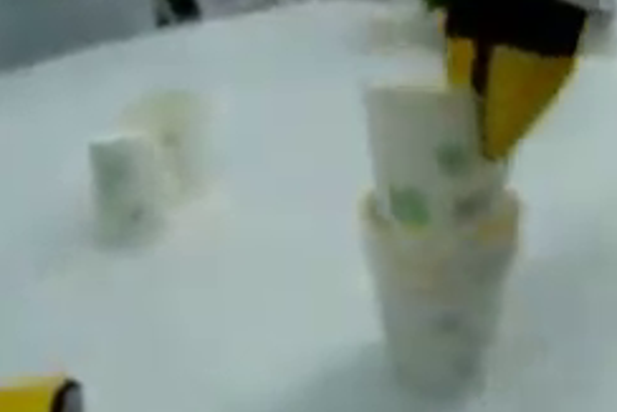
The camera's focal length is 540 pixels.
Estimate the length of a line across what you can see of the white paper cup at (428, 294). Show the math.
Physical span: about 5.5 cm
Endpoints: (379, 296), (503, 293)
Apparent span = sqrt((503 - 379)^2 + (296 - 293)^2) = 124 px
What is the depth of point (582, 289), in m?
0.324
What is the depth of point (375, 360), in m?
0.280
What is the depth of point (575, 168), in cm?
47.9
